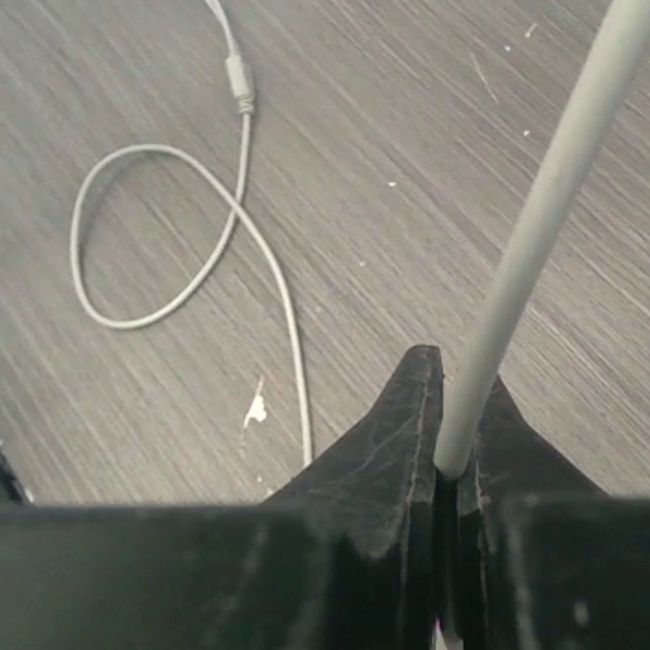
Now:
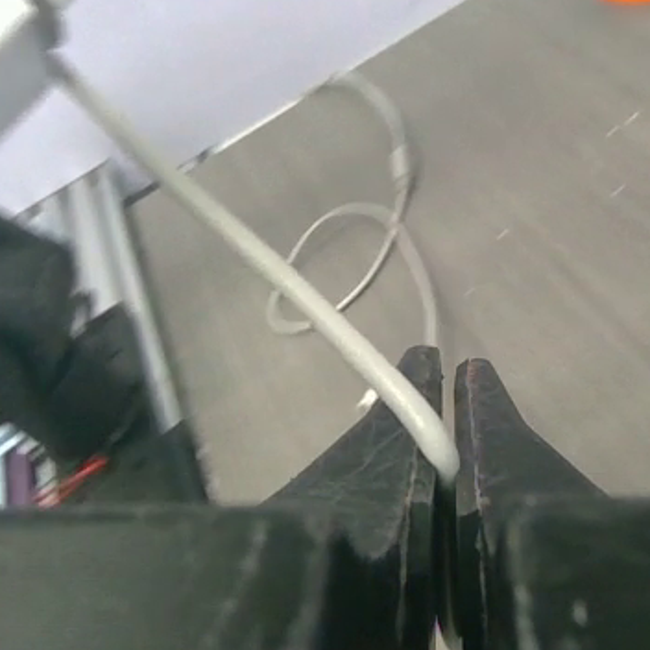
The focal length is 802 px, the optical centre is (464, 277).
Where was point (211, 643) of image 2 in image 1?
on the gripper
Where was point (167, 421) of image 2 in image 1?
out of view
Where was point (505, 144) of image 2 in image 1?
[372, 56]
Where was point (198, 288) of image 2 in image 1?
out of view
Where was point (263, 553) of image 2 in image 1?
on the gripper
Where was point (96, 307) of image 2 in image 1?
out of view
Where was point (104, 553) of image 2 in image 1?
on the gripper
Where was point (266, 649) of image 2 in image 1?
on the gripper
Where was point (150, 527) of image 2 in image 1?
on the gripper
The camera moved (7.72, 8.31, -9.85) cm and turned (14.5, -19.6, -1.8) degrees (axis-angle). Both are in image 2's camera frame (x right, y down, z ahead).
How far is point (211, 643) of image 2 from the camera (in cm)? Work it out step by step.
Same point in image 1: it moves with the camera, so can't triangulate
Depth ~ 3.1 cm
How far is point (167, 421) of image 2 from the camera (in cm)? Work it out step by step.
Same point in image 1: out of view, so can't triangulate
Depth ~ 47.6 cm
